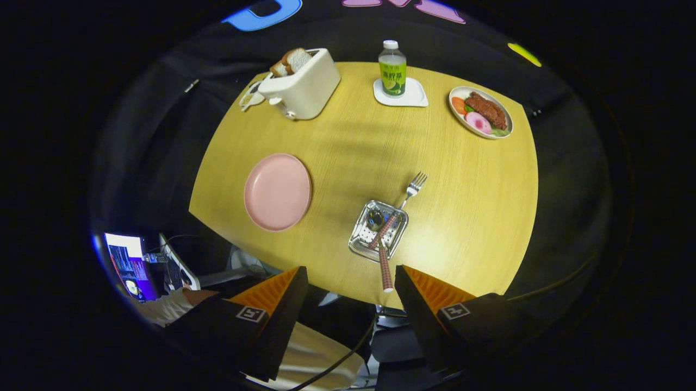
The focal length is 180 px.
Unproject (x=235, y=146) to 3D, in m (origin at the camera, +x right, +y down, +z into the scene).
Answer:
(-0.400, -0.222, 0.487)

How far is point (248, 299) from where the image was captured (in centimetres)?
8.2

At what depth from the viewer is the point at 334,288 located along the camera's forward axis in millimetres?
368

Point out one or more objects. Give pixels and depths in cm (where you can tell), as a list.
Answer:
- white coaster [416, 98]: 36.9 cm
- red patterned handle [385, 269]
- empty round pink plate [277, 191]: 41.8 cm
- sleeve [166, 307]
- lit screen [128, 263]
- round yellow wooden table [462, 217]: 32.0 cm

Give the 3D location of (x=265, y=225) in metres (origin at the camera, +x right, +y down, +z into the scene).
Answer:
(-0.220, 0.065, 0.412)

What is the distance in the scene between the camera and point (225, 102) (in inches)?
27.83

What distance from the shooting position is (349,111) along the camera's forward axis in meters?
0.42

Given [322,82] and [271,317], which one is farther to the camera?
[322,82]

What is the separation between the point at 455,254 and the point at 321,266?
0.30 metres

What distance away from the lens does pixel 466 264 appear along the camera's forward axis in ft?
1.00

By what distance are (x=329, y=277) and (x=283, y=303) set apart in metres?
0.31

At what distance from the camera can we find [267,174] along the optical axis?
0.43m

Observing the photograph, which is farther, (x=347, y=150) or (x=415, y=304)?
(x=347, y=150)

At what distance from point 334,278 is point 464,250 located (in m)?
0.29

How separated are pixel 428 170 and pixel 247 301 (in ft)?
1.26

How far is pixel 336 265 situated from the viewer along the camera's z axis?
371 millimetres

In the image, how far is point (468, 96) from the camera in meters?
0.33
